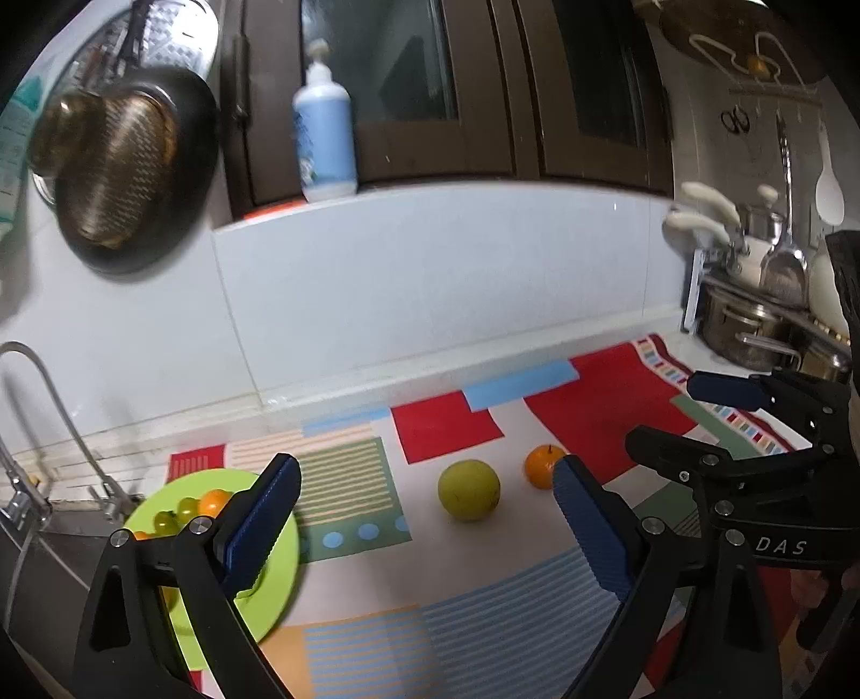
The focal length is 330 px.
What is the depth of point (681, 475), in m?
0.10
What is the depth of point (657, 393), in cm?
35.6
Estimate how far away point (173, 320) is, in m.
0.28
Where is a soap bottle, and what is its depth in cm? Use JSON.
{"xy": [321, 105], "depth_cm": 23.7}
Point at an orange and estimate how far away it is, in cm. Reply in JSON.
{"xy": [538, 464], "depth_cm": 26.0}
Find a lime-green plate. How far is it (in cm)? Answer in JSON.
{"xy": [261, 610], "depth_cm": 16.4}
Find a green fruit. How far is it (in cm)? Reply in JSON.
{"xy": [470, 489], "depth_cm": 23.4}
